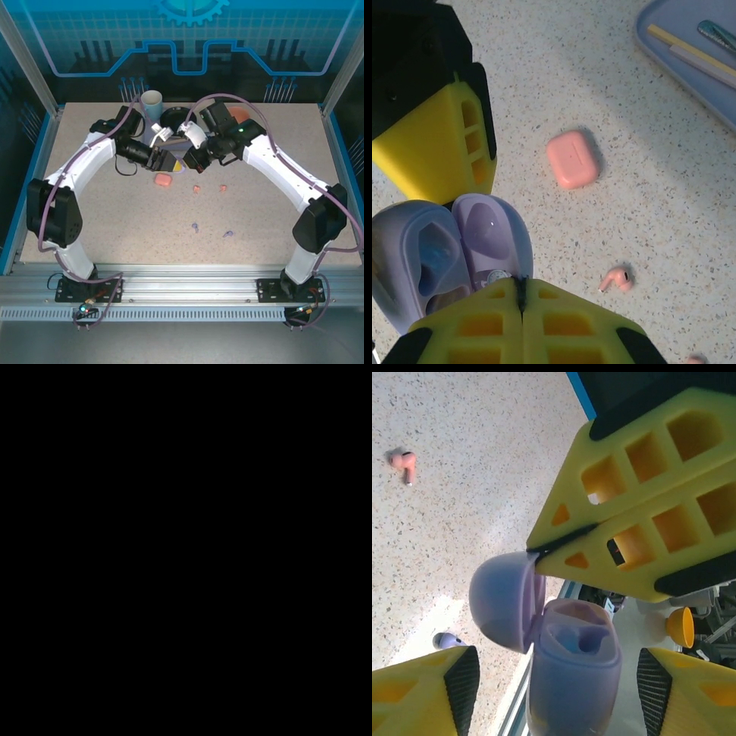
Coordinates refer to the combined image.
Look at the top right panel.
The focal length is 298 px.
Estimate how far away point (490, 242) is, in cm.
9.0
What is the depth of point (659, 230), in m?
0.286
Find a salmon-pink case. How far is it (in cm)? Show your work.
Location: (573, 159)
Opposite edges: (561, 133), (583, 185)
Size in the image = √((583 - 561)² + (185 - 133)²) = 56 px
True size ≈ 5.9 cm
Depth = focal length · true size / size in the image = 298 · 5.9 / 56 = 31.4 cm
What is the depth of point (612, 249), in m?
0.293
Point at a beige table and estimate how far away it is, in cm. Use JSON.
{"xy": [639, 99], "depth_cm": 31.8}
